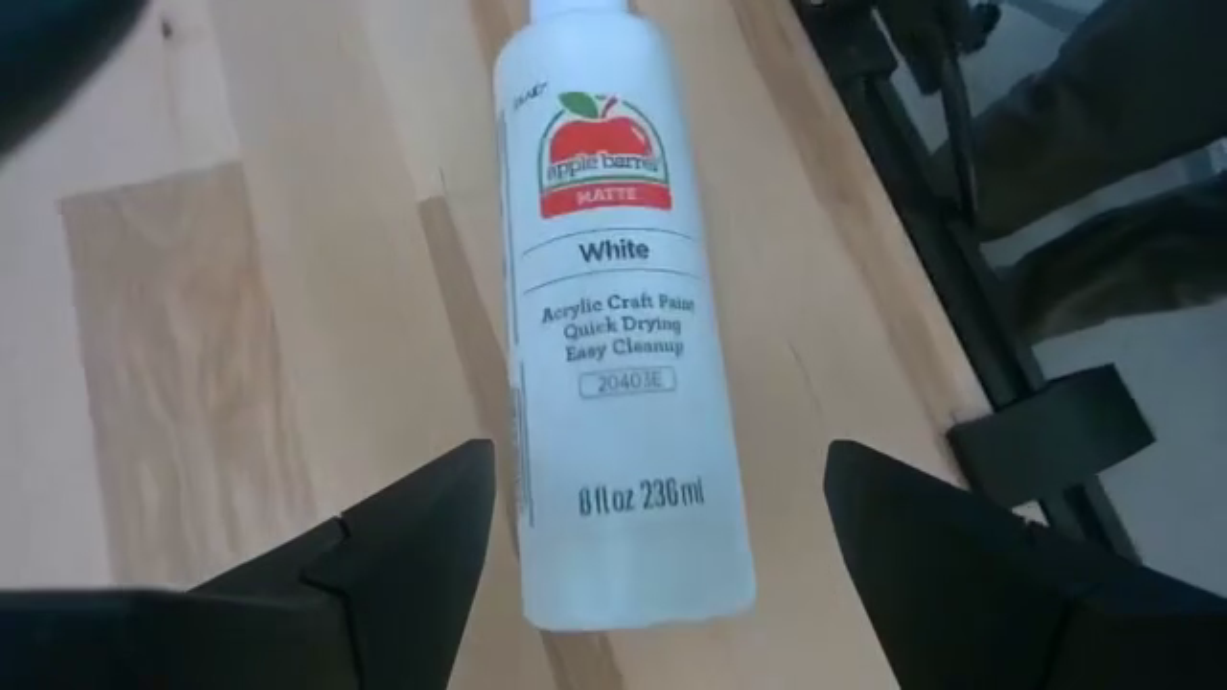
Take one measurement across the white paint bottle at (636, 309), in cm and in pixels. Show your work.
Actual size ≈ 4.4 cm
Edge pixels: (509, 319), (714, 304)
Size in pixels = √((714 - 509)² + (319 - 304)²) = 206 px
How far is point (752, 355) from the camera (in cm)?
17.8
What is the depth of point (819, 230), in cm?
19.2
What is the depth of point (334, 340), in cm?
16.5
